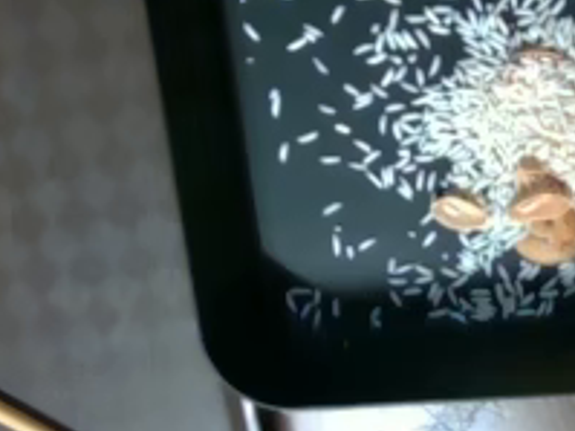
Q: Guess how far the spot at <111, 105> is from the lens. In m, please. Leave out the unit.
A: 0.312
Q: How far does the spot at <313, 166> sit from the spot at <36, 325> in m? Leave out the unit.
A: 0.114
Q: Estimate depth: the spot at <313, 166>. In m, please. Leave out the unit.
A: 0.303
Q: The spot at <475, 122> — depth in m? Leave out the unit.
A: 0.286
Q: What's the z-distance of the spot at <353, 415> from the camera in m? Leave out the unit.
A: 0.323
